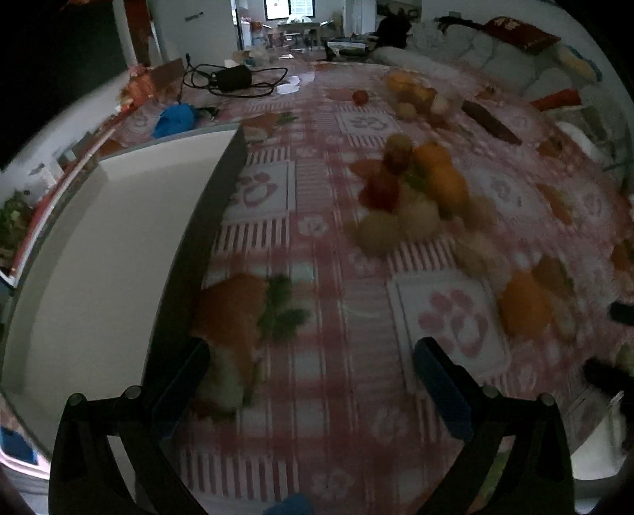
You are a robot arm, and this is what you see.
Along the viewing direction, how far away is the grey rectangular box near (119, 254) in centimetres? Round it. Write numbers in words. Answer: fifteen centimetres
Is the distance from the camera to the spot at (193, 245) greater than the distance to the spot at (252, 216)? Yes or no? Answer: no
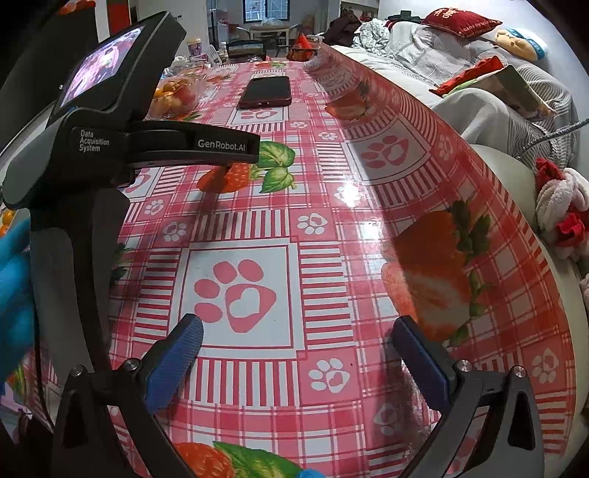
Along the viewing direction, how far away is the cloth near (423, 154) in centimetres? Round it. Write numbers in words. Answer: fourteen centimetres
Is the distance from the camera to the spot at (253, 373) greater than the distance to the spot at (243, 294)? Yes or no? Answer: no
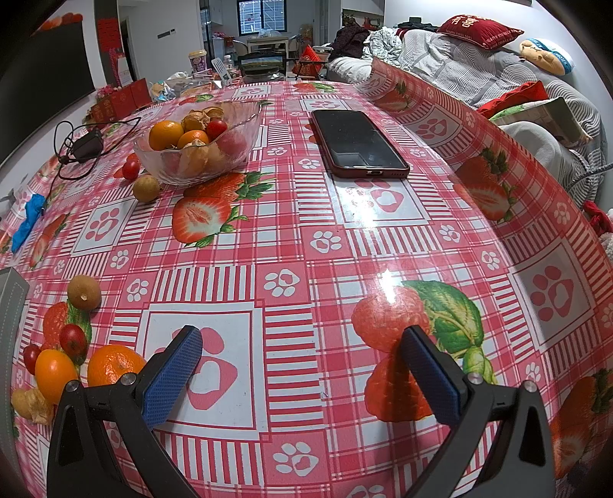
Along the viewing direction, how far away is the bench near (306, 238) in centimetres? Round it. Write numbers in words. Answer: fifteen centimetres
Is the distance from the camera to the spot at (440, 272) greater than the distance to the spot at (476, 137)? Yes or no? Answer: no
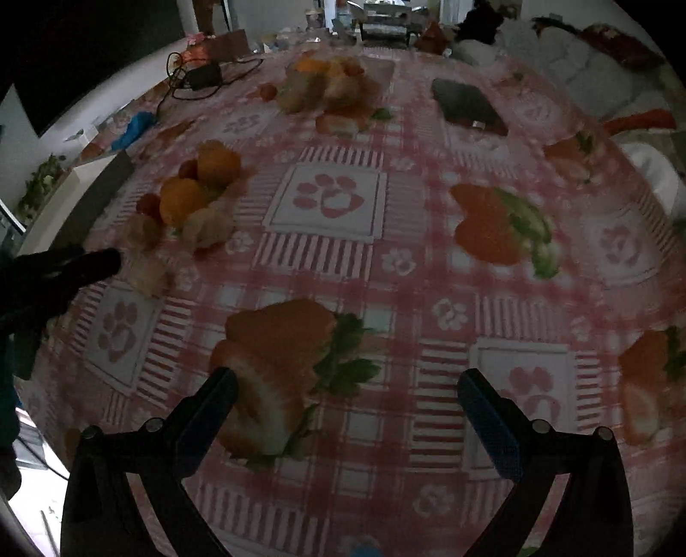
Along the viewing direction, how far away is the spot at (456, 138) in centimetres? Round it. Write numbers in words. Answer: twenty centimetres
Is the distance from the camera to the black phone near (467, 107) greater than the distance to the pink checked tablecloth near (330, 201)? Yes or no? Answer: yes
